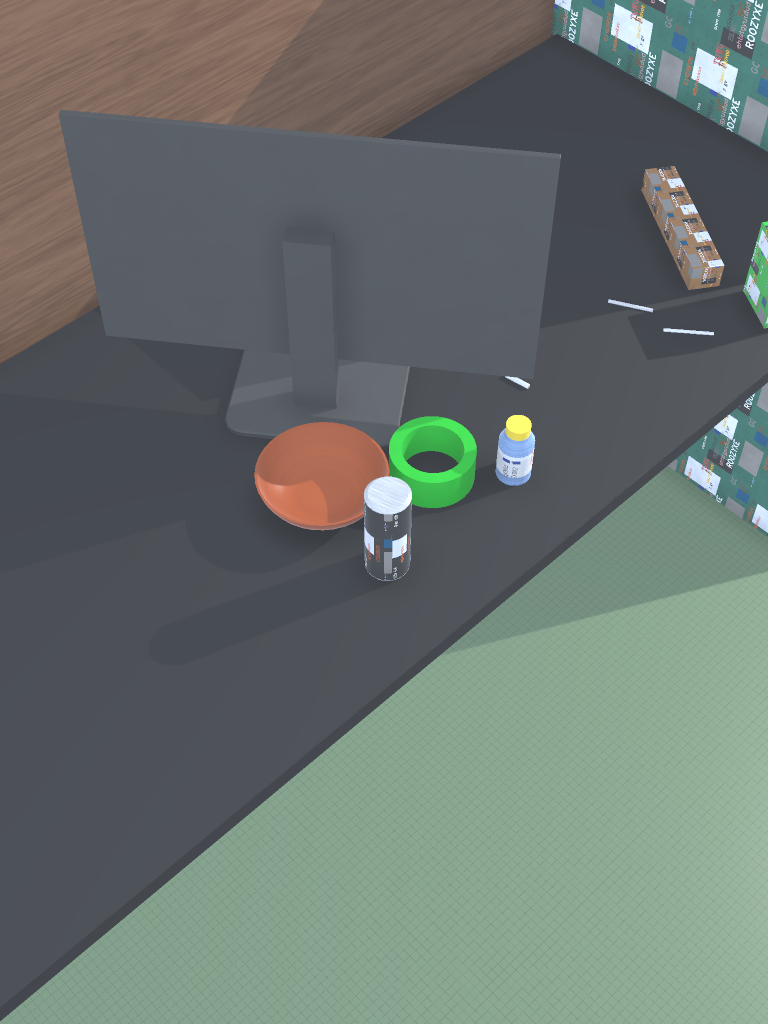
depth at the can at (387, 528) (centimeters): 155
depth difference (the box at (682, 228) farther than point (176, 270)) (centimeters): 28
spatial distance the box at (682, 228) to the monitor at (315, 258) (centimeters): 62
the monitor at (315, 258) distance from viewpoint (centimeters): 159
depth at point (417, 339) (centimeters): 170
point (267, 478) observed depth (centimeters): 169
camera-to-point (672, 215) distance (centimeters): 197
